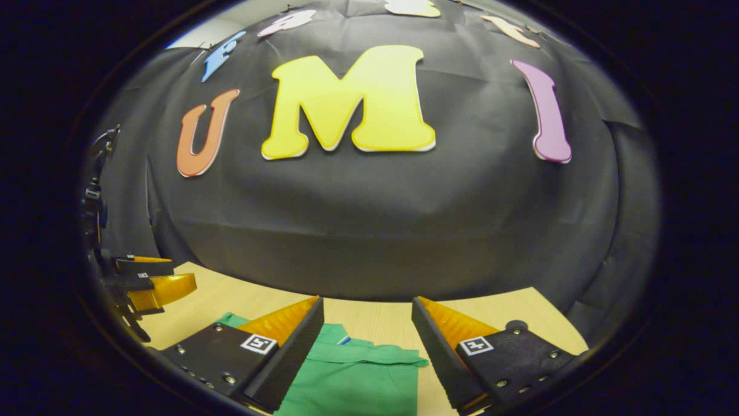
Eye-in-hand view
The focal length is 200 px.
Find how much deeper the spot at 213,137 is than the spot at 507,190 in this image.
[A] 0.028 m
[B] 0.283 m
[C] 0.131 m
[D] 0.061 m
[D]
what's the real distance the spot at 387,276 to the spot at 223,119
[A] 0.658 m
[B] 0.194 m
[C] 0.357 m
[A]
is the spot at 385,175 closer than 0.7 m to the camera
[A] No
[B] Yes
[B]
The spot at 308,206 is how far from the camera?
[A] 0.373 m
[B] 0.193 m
[A]
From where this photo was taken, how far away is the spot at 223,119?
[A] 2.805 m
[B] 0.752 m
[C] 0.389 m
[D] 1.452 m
[C]
